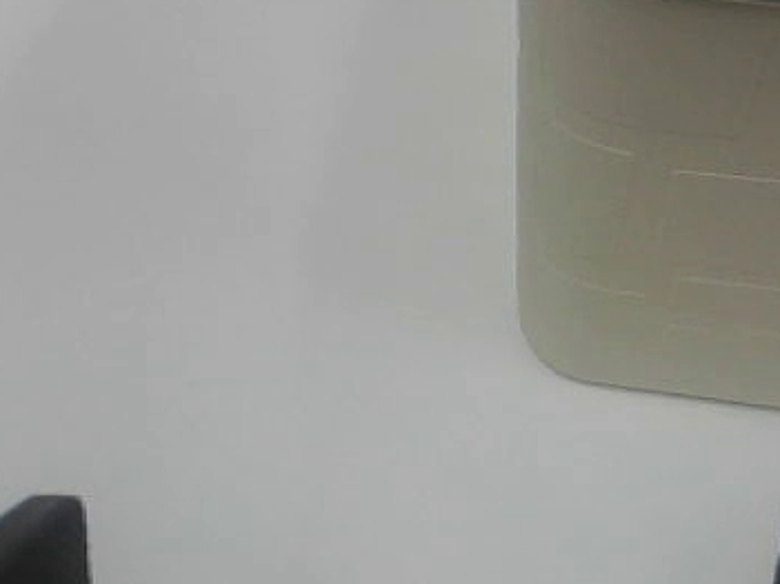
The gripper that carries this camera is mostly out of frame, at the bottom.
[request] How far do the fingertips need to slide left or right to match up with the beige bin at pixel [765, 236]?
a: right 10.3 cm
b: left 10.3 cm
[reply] a: right 10.3 cm
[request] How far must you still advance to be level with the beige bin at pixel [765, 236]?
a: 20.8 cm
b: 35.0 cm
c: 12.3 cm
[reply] a: 20.8 cm
